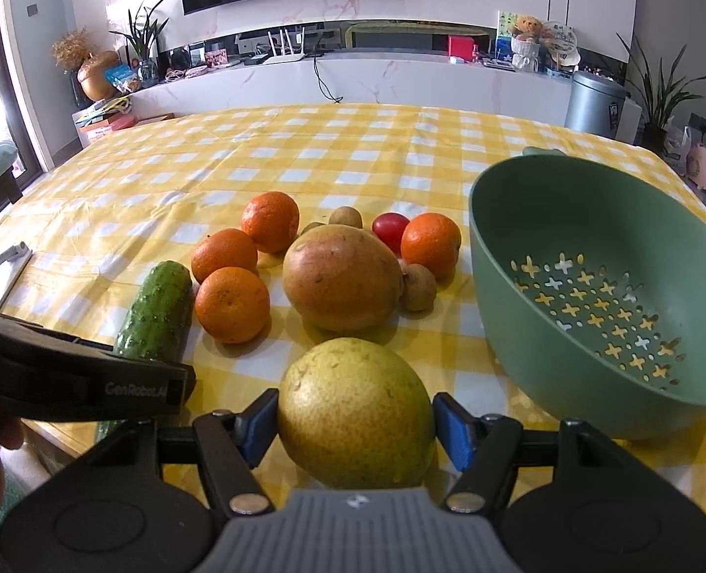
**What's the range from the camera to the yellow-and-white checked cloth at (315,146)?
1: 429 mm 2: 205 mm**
1

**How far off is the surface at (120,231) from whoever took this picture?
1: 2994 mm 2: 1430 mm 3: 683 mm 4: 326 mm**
4

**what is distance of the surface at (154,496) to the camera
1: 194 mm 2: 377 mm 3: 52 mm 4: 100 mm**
3

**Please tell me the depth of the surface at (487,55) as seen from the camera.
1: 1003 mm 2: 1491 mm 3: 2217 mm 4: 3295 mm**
2

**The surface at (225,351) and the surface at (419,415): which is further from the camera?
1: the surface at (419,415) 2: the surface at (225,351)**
2

